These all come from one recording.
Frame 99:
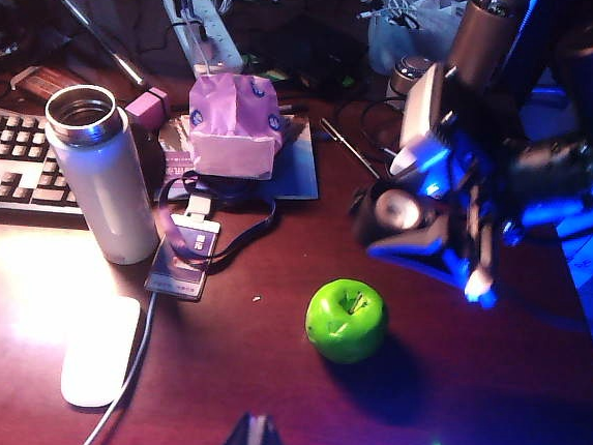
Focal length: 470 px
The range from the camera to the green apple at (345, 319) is forty-four centimetres.
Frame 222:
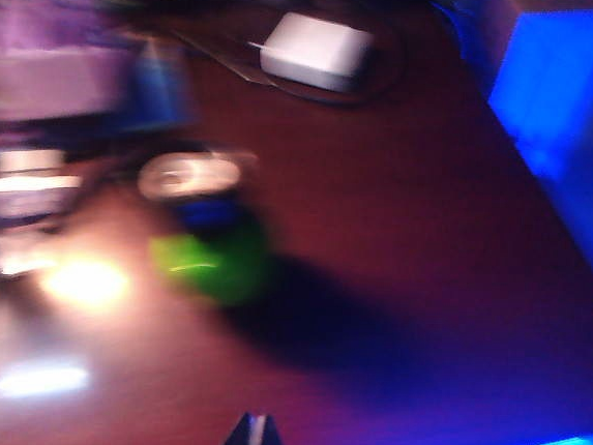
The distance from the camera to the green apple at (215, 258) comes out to thirty centimetres.
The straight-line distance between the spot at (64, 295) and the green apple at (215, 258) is fifteen centimetres.
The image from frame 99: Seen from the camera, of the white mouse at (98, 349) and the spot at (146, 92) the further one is the spot at (146, 92).
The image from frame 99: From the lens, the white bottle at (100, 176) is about forty-two centimetres away.
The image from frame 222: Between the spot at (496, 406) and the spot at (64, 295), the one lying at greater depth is the spot at (64, 295).
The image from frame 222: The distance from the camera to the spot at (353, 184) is forty-three centimetres.
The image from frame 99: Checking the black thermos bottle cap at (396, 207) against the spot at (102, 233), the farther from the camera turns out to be the spot at (102, 233).
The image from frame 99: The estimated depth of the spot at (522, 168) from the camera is thirty-two centimetres.
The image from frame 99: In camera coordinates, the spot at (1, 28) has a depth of seventy-three centimetres.
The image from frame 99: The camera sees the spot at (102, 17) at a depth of seventy-eight centimetres.
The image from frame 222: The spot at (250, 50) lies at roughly fifty-five centimetres from the camera.
